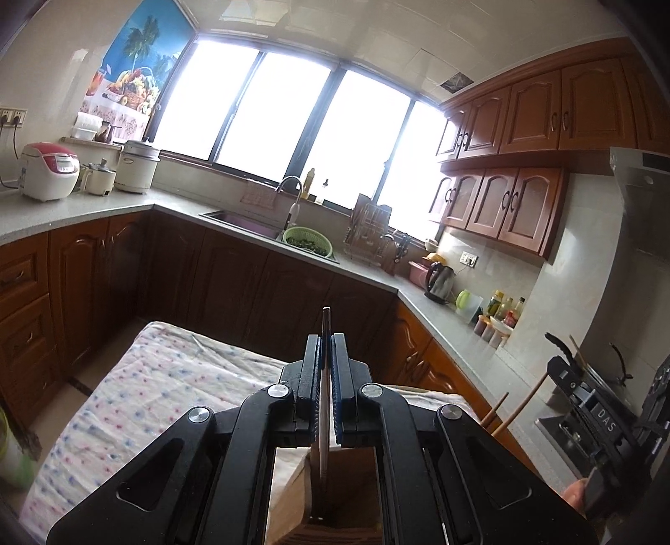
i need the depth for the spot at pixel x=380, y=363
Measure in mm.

The spot at pixel x=380, y=363 sits about 1271mm away.

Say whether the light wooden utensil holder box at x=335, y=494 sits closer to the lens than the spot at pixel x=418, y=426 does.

No.

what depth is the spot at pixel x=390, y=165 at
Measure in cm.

Depth: 189.7cm.

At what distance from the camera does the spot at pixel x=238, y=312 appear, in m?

I'd say 1.356m.

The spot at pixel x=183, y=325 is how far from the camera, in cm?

Around 136.0cm.

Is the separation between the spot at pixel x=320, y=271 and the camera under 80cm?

No.

